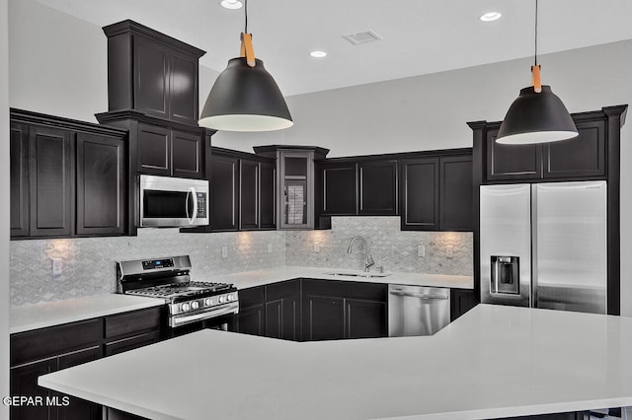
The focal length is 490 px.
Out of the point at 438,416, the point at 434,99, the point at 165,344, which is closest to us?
the point at 438,416

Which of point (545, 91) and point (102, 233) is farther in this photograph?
point (102, 233)

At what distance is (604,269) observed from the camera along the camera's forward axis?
3768 mm

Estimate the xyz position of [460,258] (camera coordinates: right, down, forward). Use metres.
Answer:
(1.50, 0.51, 5.03)

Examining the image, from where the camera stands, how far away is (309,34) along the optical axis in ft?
13.3

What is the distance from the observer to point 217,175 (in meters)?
4.68

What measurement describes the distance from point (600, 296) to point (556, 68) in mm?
2175

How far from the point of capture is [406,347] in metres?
2.17

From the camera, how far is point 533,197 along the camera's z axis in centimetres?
405

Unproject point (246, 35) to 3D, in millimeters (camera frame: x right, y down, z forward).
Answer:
(-288, -726, 2010)

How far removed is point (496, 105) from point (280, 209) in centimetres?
253

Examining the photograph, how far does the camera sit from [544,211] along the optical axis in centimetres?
400

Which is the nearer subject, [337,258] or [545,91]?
[545,91]

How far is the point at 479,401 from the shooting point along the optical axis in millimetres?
1559

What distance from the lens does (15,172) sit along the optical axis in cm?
299

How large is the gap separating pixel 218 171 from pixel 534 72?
308cm

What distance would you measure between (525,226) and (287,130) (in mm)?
3224

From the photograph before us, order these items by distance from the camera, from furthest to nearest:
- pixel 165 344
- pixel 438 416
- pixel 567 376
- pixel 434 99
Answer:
pixel 434 99, pixel 165 344, pixel 567 376, pixel 438 416

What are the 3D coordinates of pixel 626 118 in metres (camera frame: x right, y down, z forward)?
(2.71, -0.80, 4.23)

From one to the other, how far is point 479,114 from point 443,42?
104 cm

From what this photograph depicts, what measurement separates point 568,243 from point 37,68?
167 inches

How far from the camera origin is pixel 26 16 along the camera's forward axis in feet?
11.2
